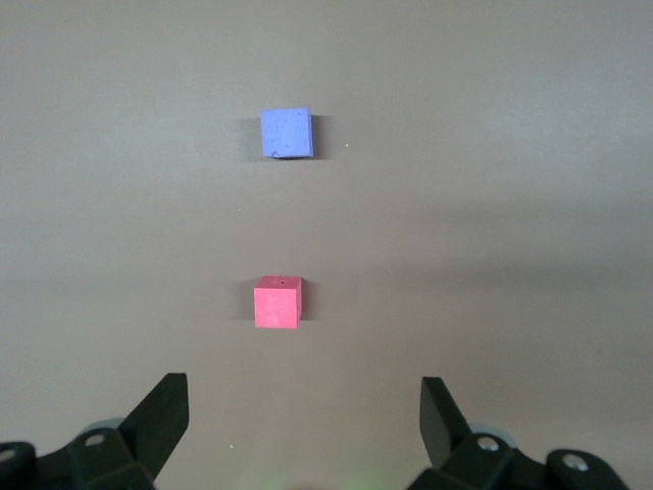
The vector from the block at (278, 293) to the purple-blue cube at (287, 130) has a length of 8.6 inches.
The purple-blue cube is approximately 2.5 inches in width.
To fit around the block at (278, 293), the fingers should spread 2.6 inches.
